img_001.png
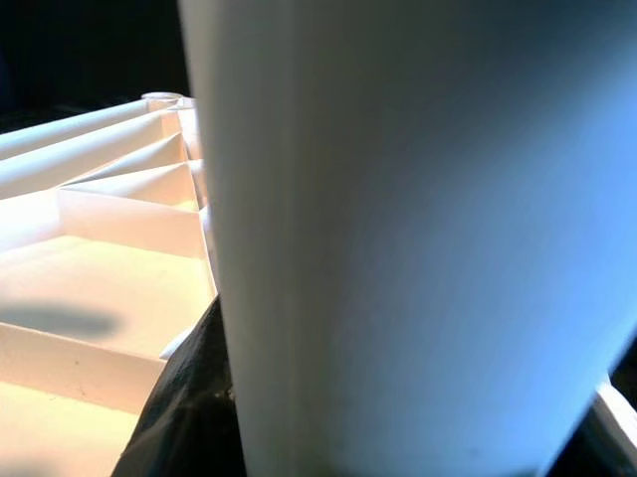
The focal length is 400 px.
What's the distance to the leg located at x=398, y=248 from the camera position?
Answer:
About 5.2 centimetres from the camera.
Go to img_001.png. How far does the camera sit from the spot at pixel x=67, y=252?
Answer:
I'd say 22.2 centimetres.
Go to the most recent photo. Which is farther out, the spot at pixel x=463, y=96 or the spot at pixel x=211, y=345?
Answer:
It would be the spot at pixel x=211, y=345.
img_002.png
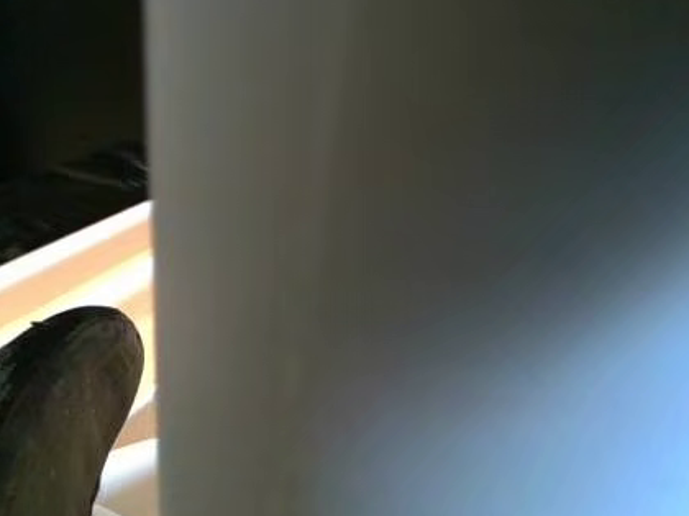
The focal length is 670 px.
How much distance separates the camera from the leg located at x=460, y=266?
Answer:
Somewhere near 4.0 centimetres.
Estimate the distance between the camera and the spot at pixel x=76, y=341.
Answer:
Looks like 7.8 centimetres.
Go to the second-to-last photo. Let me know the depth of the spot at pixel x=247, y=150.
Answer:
About 5.1 centimetres.
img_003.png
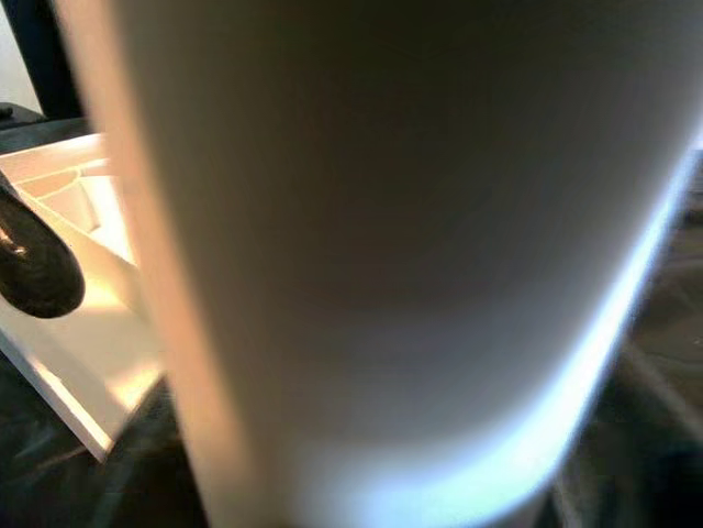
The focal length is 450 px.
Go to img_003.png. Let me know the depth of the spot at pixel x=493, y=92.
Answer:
4.2 centimetres or so.
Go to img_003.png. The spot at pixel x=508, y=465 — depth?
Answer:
About 6.2 centimetres from the camera.
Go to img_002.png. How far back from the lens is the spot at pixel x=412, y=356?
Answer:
Looks like 4.3 centimetres.
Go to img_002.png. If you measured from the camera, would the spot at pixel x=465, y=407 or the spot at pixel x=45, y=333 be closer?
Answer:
The spot at pixel x=465, y=407, it seems.
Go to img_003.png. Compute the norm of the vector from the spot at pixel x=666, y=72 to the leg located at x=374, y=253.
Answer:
approx 3.6 centimetres
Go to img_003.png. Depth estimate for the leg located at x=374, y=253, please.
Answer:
Estimated at 4.8 centimetres.
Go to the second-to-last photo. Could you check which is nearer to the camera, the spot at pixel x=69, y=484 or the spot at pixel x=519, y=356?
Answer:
Pretty sure it's the spot at pixel x=519, y=356.
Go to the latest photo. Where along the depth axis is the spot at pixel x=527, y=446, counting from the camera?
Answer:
I'd say 6.3 centimetres.
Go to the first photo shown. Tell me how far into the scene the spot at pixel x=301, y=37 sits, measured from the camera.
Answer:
I'd say 4.4 centimetres.
